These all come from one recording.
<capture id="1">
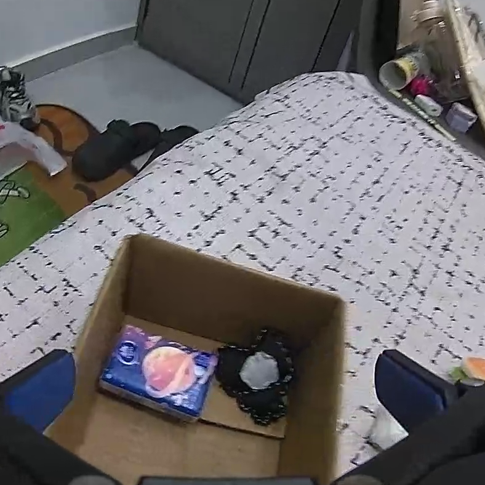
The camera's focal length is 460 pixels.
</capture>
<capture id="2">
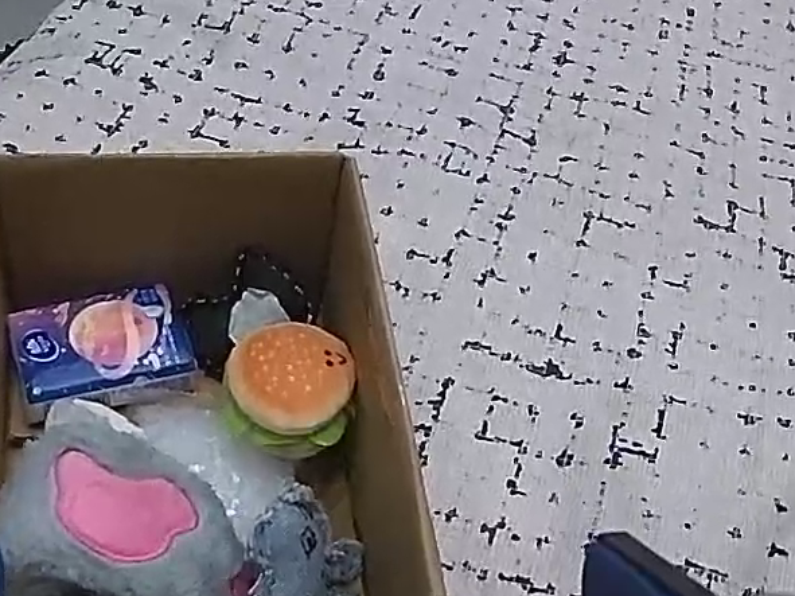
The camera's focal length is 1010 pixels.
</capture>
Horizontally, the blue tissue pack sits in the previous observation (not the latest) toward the left.
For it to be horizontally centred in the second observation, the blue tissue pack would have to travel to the right.
